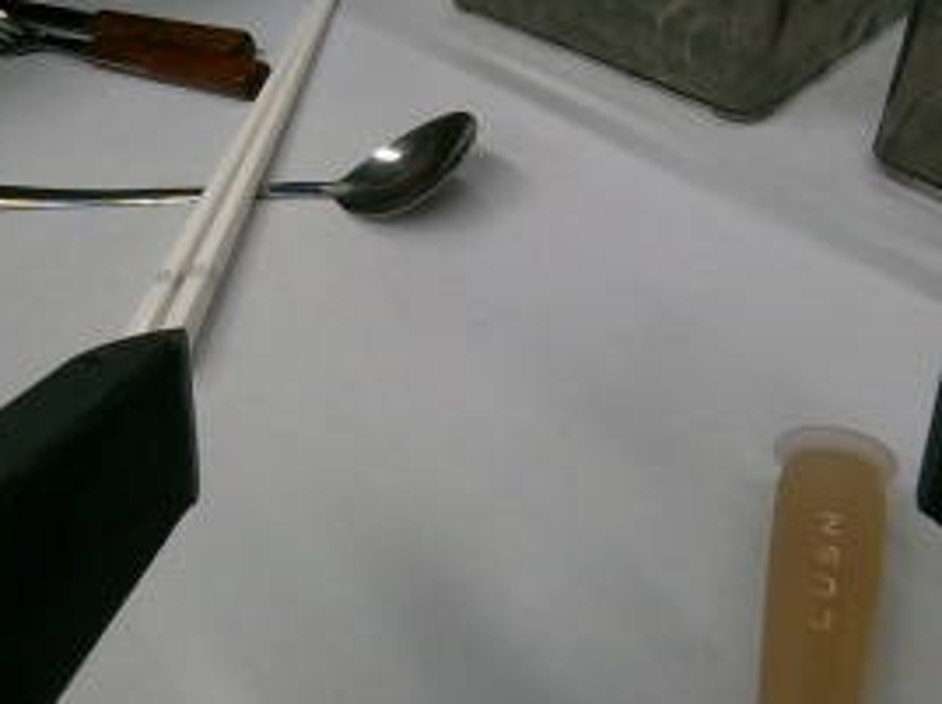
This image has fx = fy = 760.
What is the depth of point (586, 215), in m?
0.210
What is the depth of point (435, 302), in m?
0.197
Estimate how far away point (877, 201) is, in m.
0.195
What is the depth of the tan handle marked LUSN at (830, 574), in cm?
11.6
